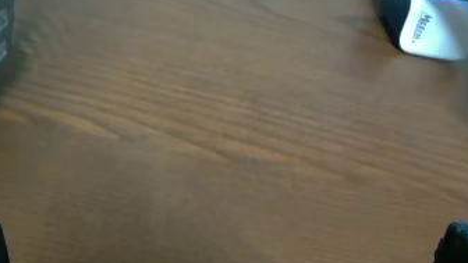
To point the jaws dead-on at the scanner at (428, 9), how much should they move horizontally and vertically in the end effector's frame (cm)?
Go 20.9 centimetres to the right and 5.6 centimetres down.

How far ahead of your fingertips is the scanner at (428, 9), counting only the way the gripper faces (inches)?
I'd say 14.6 inches.

